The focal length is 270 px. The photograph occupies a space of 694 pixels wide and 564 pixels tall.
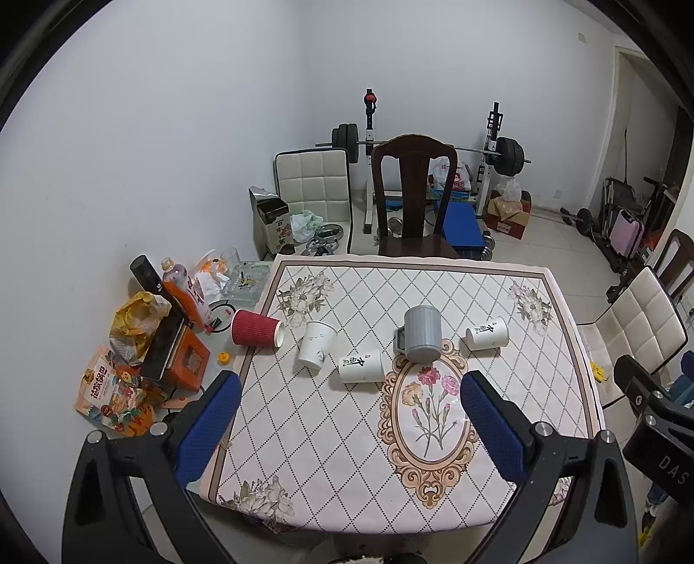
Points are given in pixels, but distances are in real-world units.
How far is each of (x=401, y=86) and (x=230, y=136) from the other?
1.524 metres

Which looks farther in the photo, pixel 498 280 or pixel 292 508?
pixel 498 280

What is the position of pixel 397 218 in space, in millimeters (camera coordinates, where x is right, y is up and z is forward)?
(397, 618, 2106)

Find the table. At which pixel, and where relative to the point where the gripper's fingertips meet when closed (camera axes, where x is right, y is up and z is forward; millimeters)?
[568, 348], offset (596, -113, 401)

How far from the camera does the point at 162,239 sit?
1.995ft

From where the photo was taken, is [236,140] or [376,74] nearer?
[236,140]

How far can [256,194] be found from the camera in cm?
113.1

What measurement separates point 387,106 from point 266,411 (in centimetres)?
219.9

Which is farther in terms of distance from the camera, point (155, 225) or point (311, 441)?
point (155, 225)

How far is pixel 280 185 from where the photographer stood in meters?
1.388

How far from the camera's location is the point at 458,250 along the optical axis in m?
1.687

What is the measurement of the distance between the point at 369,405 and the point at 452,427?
177 millimetres

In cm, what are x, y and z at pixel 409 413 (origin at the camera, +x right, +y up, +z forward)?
(12.2, -24.0, 48.9)

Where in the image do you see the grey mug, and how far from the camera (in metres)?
[423,332], 0.526 metres

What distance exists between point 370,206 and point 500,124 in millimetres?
1371

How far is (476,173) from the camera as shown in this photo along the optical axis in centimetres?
212.0

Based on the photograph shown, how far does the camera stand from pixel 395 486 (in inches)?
15.46

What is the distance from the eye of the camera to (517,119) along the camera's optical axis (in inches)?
63.16

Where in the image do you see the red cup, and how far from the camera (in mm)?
[255, 328], 570 mm

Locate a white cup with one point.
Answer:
(360, 366)

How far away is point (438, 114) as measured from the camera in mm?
1739
